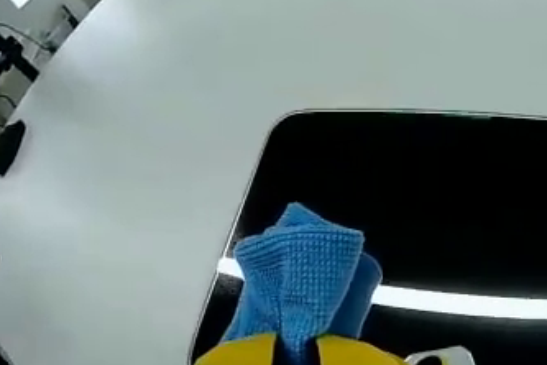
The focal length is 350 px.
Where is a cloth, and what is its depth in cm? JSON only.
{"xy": [311, 278], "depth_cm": 10.5}
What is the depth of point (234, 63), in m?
0.27
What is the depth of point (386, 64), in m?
0.20
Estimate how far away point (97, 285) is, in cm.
20.4
